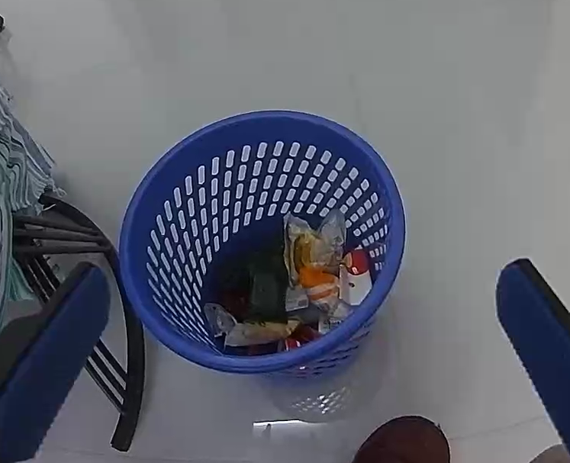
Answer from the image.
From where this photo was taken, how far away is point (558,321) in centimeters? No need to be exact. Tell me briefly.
Measured from the camera, point (558,321) is 8 cm away.
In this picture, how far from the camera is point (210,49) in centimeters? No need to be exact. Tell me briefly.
Looking through the camera, point (210,49) is about 92 cm away.
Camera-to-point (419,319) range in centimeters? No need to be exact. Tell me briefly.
The distance between the lens and point (419,319) is 59 cm.
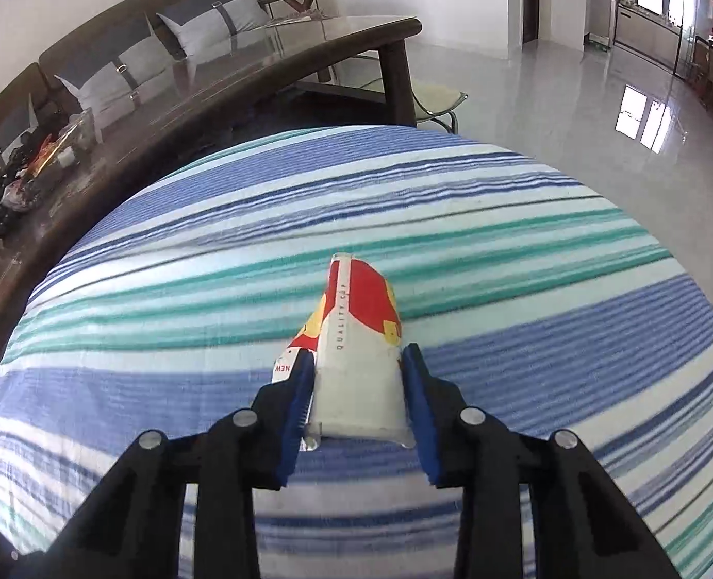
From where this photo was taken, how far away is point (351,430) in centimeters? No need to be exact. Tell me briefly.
Measured from the camera, point (351,430) is 9 cm away.
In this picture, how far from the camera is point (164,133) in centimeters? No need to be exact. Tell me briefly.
Looking through the camera, point (164,133) is about 30 cm away.
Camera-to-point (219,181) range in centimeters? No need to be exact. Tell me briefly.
The distance between the lens and point (219,181) is 25 cm.
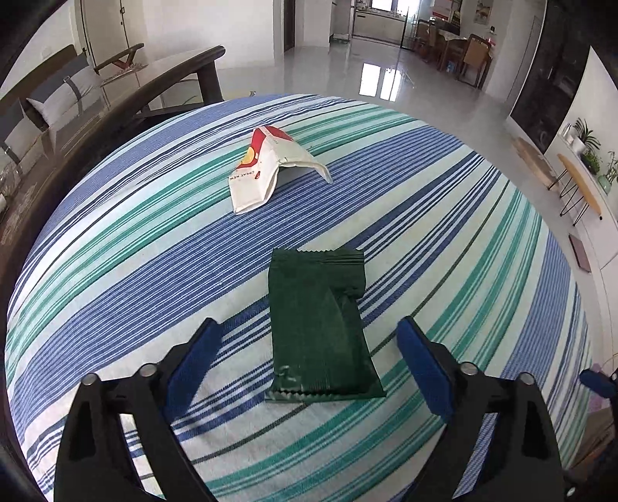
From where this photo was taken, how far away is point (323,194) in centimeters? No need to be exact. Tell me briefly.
Measured from the camera, point (323,194) is 17 cm away.
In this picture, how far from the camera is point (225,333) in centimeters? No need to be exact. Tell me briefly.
Looking through the camera, point (225,333) is about 12 cm away.
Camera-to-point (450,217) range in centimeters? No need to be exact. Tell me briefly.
The distance between the lens and point (450,217) is 16 cm.
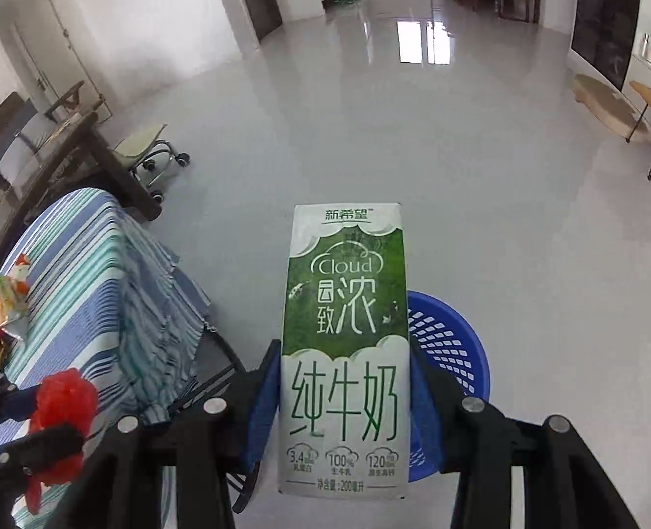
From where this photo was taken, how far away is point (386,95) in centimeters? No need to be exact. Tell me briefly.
Measured from the camera, point (386,95) is 116 cm away.
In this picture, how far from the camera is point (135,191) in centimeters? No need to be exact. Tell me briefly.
Looking through the camera, point (135,191) is about 88 cm away.
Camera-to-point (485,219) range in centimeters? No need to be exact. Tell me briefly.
The distance between the lens and point (485,219) is 72 cm.
